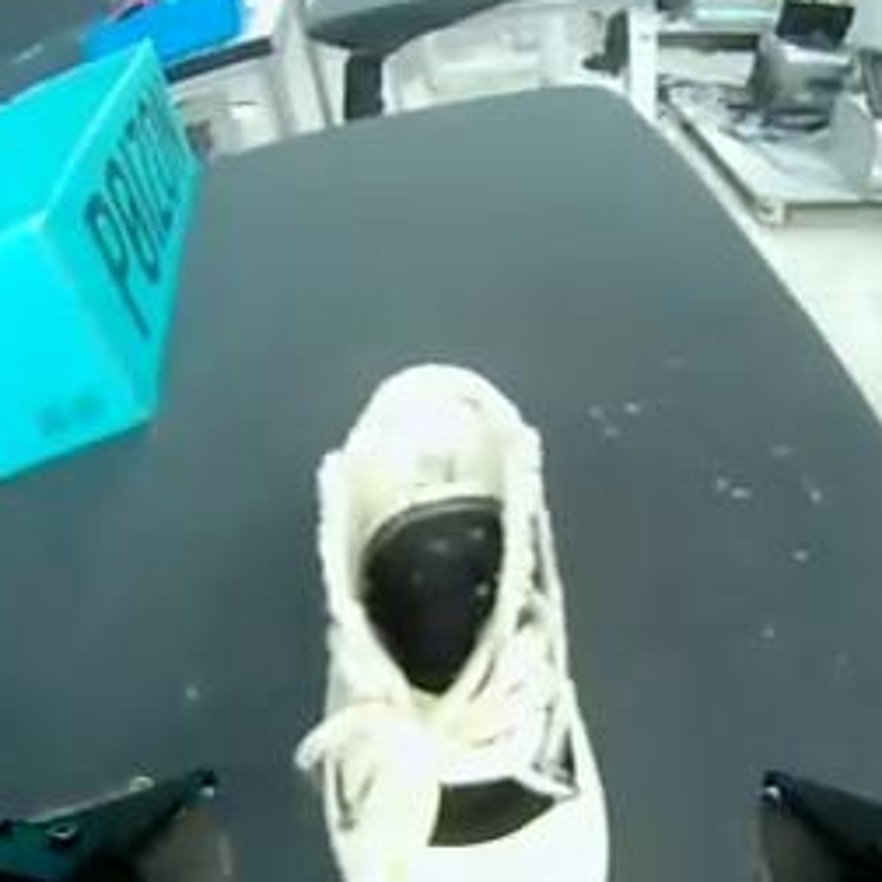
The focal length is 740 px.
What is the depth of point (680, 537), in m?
0.338
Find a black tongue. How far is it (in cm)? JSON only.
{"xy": [439, 554], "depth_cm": 26.0}
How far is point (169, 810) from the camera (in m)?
0.088
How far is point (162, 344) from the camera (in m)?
0.473
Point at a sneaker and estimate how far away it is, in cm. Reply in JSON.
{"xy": [453, 771], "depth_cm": 21.5}
